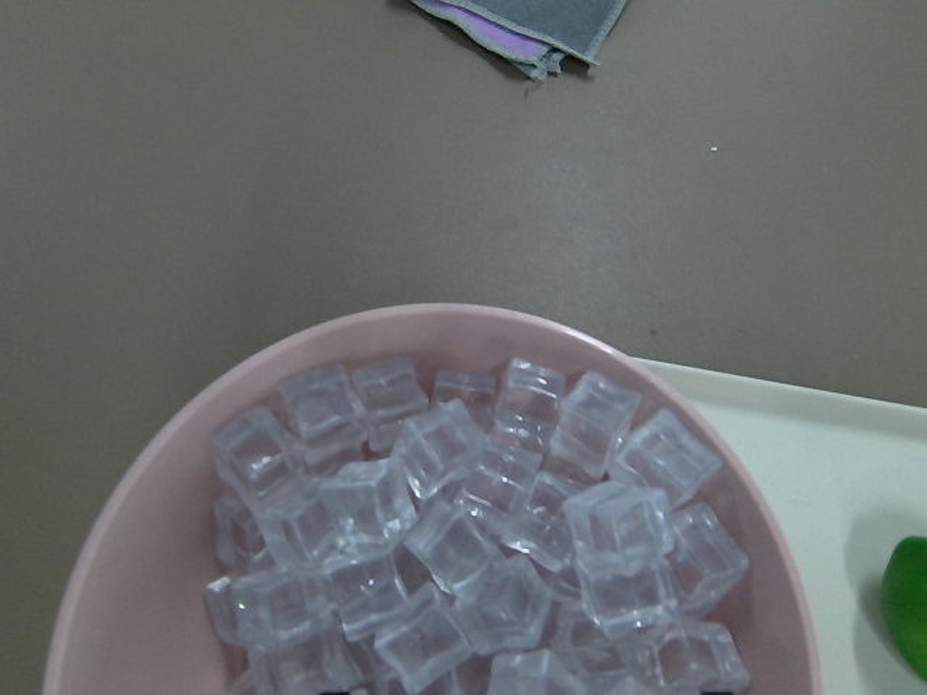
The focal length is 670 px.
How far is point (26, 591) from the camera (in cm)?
26.6
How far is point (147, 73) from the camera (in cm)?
37.4
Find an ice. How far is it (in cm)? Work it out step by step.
Location: (387, 387)
Opposite edges: (367, 411), (426, 396)
Size in the image = √((426 − 367)² + (411 − 396)²) = 61 px
Real size ≈ 2.1 cm
Depth = focal length × real size ÷ size in the image = 670 × 2.1 ÷ 61 = 23.1 cm
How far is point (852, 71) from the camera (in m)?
0.402
